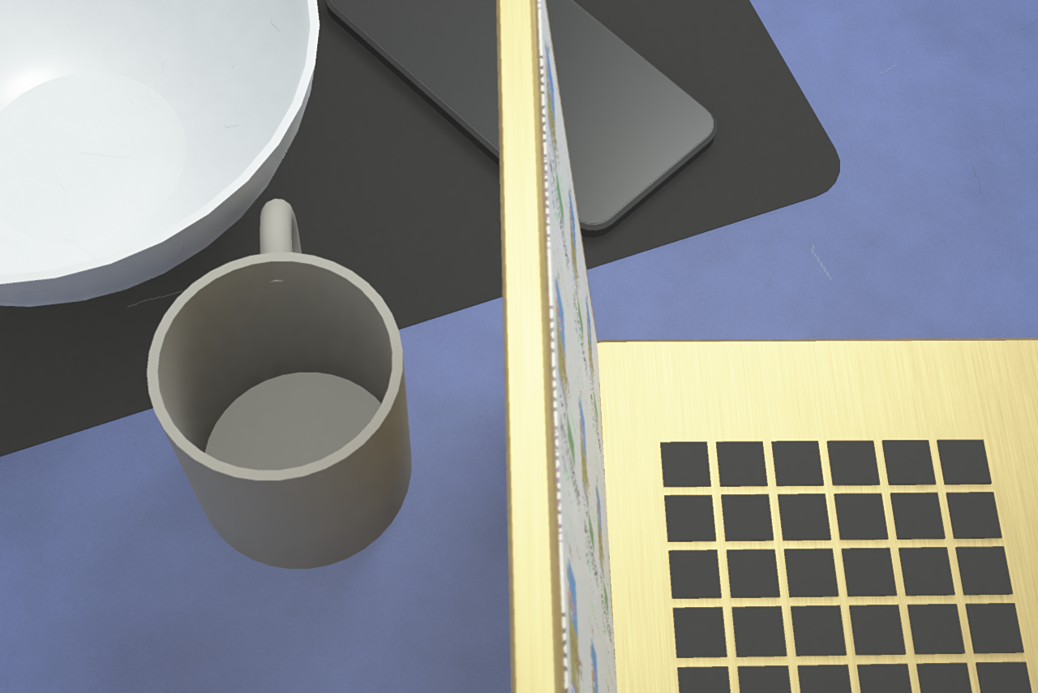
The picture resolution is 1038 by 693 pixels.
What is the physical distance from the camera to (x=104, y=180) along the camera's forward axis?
19.92 inches

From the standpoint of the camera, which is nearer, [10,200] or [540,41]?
[540,41]

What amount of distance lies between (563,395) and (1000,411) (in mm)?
257

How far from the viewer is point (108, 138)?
1.688 feet

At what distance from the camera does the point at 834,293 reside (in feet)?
1.647

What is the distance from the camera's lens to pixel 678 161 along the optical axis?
515 millimetres

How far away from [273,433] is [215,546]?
42mm

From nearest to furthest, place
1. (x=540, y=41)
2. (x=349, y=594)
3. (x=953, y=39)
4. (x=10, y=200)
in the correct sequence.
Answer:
(x=540, y=41), (x=349, y=594), (x=10, y=200), (x=953, y=39)

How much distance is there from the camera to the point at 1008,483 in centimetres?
45.8

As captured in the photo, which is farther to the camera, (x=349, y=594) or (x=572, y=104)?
(x=572, y=104)

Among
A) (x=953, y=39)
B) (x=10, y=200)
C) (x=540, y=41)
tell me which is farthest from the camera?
(x=953, y=39)

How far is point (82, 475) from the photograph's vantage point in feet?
1.505

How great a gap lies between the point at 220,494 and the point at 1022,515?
26.1 cm

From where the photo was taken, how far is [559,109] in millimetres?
331

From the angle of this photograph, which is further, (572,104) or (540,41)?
(572,104)

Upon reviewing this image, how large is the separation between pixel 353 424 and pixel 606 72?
0.574ft

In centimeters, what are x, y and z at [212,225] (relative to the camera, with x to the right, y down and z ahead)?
(-9.7, -3.8, 43.0)

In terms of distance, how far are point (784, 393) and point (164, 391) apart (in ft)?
0.685

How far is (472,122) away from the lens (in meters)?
0.519

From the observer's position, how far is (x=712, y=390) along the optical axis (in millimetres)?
469

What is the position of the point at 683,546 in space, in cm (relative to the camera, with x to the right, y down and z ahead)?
(5.4, 6.5, 44.3)

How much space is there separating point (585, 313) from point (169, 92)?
0.732 feet

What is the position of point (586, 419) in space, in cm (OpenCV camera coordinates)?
(1.8, 1.9, 35.2)
